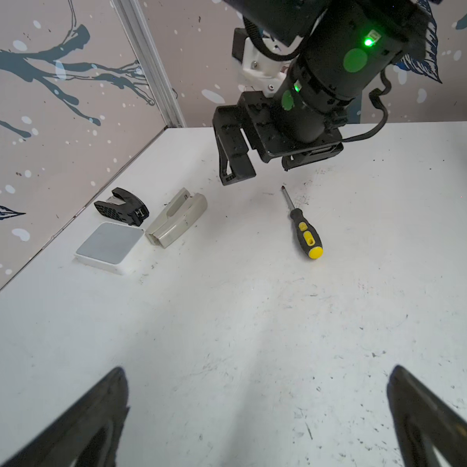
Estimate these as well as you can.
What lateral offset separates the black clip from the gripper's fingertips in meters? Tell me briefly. The side-to-side move that centers the gripper on the black clip is 0.225 m left.
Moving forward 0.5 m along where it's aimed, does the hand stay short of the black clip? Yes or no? No
